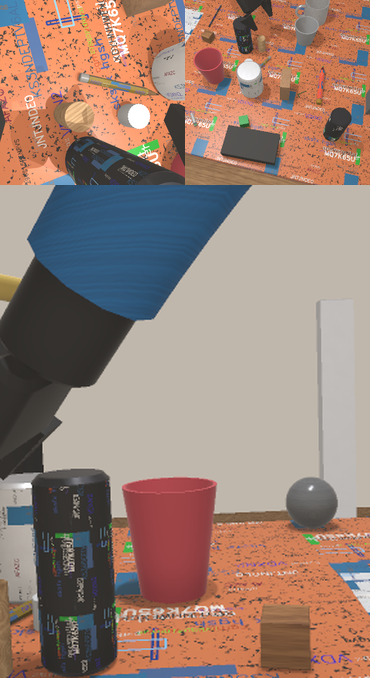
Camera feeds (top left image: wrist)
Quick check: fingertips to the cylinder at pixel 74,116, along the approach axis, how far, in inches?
Estimated 1.7 inches.
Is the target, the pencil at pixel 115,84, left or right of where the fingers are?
Confirmed: right.
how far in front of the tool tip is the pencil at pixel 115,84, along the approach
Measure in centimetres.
The pencil at pixel 115,84: 11.5 centimetres.
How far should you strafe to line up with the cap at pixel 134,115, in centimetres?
6.7 centimetres to the right, more or less.
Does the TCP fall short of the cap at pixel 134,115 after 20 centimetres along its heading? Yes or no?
No
